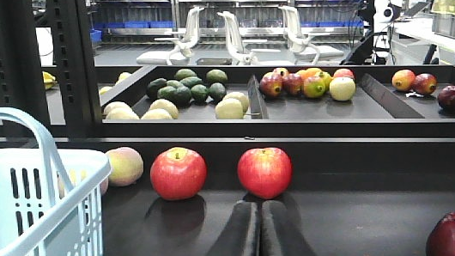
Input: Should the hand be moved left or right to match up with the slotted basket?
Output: Left
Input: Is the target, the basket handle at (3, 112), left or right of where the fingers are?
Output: Left
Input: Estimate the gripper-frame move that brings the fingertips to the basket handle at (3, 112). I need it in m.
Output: Left by 0.243 m; down by 0.063 m; forward by 0.292 m
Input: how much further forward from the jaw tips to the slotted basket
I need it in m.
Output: Approx. 0.248 m
